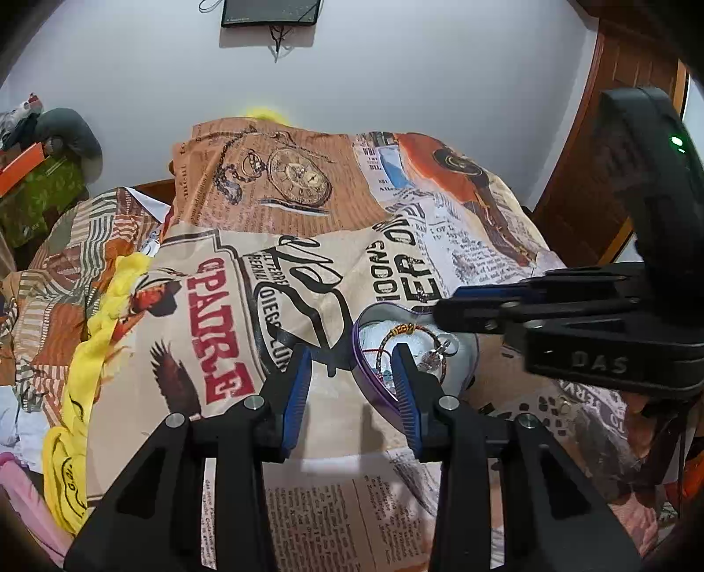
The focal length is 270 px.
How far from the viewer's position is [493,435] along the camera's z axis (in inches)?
2.55

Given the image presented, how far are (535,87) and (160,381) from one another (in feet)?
7.003

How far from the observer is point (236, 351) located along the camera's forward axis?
0.183 meters

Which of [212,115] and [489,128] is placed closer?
[212,115]

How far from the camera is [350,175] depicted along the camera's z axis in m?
0.541

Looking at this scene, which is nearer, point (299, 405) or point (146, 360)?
point (299, 405)

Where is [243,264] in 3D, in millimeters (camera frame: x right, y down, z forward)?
(-107, -19, 251)

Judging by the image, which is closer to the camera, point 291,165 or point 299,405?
point 299,405

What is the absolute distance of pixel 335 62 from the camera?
921mm

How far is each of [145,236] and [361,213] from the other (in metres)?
0.588

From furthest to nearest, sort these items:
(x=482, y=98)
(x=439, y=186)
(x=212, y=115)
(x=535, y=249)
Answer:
(x=482, y=98), (x=212, y=115), (x=439, y=186), (x=535, y=249)

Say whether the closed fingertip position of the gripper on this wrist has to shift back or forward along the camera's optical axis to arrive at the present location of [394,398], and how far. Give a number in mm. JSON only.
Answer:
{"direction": "forward", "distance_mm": 34}

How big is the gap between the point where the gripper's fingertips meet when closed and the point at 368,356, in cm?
6.5

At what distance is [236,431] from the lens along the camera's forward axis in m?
0.063

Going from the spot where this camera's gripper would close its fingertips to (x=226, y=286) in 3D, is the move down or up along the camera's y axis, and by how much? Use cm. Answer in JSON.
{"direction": "up", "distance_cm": 3.2}

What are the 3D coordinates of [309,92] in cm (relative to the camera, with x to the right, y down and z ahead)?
(-19.9, -87.9, 100.6)

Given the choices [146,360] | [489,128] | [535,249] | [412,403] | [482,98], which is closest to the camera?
[412,403]

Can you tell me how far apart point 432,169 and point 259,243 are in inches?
17.97

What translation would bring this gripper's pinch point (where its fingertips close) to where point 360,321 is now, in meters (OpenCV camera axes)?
(0.006, -0.006, 0.069)

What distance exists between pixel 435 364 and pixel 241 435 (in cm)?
16.0

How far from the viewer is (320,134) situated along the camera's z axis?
2.006ft

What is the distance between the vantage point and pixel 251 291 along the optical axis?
8.65 inches

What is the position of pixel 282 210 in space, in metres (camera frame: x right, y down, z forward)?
(-0.110, -0.114, 0.400)

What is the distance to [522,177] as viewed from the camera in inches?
66.17

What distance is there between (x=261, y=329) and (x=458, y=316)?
0.147 meters

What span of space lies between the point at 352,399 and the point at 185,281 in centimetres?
17.5

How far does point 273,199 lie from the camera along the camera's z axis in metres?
0.398
